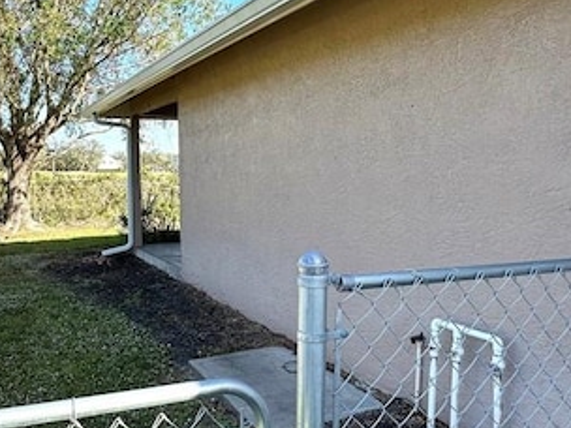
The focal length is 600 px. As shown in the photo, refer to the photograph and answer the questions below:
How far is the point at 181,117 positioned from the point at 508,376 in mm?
6482

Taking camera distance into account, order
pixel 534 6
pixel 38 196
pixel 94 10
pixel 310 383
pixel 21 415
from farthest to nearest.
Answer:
pixel 38 196, pixel 94 10, pixel 534 6, pixel 310 383, pixel 21 415

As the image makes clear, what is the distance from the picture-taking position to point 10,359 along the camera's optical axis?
17.0ft

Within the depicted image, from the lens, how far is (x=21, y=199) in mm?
16164

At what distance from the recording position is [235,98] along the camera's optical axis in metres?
7.09

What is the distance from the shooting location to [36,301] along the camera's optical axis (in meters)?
7.50

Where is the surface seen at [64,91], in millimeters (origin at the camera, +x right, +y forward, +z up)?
(-5743, 14749, 3195)

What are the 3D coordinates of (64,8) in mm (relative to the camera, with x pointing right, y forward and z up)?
(-5164, 13210, 4806)

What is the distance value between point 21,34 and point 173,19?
12.4 ft

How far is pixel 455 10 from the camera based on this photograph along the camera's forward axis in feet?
12.7

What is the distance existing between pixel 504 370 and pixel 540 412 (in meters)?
0.27

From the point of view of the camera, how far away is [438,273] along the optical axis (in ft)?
5.36

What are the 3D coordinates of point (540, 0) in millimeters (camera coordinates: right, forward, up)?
(1318, 3364, 1134)

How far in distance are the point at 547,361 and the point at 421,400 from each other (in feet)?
3.72

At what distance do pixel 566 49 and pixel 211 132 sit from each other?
17.2 ft

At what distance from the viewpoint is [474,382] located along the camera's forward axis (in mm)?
3966

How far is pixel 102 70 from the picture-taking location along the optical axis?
48.7 ft

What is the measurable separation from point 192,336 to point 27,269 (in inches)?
201

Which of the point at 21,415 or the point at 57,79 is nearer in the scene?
the point at 21,415

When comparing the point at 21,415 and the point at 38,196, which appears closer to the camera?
the point at 21,415

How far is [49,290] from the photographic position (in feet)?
27.0

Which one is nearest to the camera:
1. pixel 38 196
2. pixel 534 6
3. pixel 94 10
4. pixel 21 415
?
pixel 21 415
